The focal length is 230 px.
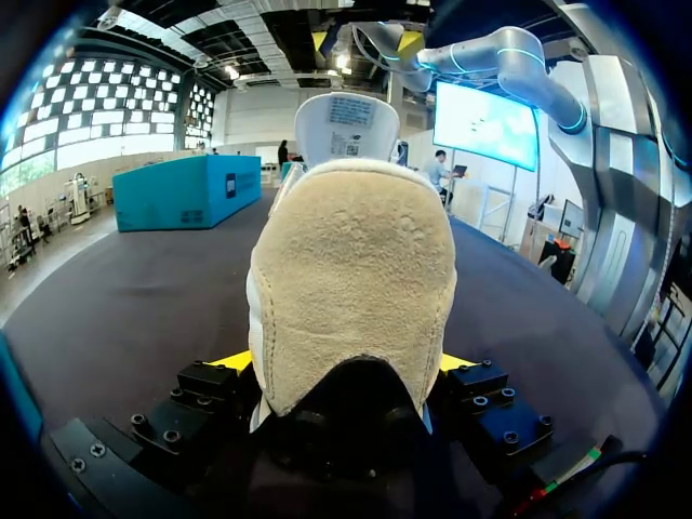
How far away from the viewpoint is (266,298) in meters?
0.065

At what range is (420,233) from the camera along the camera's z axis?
0.064 meters

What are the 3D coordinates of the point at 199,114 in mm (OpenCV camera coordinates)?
(-4305, -4483, 4667)

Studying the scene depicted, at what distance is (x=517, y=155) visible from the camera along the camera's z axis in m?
1.411

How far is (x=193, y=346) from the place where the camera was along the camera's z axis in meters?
0.132

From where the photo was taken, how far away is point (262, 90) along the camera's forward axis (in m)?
5.051

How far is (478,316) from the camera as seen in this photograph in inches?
7.73

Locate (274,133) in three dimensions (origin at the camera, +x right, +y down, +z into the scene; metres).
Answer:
(-2.056, -3.846, 5.692)

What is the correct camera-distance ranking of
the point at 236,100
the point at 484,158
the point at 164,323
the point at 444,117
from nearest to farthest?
the point at 164,323, the point at 444,117, the point at 484,158, the point at 236,100

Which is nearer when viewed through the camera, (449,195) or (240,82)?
(449,195)

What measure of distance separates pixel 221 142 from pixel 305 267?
7.561 metres

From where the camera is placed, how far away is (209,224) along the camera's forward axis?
0.370m

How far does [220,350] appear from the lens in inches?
5.31

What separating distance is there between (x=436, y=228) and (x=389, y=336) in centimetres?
3.6

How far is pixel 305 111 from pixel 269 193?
0.742 meters

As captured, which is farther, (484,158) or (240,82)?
(240,82)

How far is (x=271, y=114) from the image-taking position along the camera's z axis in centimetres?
544.4

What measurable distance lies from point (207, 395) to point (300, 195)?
76 mm

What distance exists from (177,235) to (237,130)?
7.111m

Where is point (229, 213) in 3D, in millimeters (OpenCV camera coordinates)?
(-255, -114, 455)

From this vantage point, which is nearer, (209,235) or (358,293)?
(358,293)

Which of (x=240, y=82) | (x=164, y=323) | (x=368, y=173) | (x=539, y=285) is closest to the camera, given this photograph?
(x=368, y=173)

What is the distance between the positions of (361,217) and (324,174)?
1.7cm
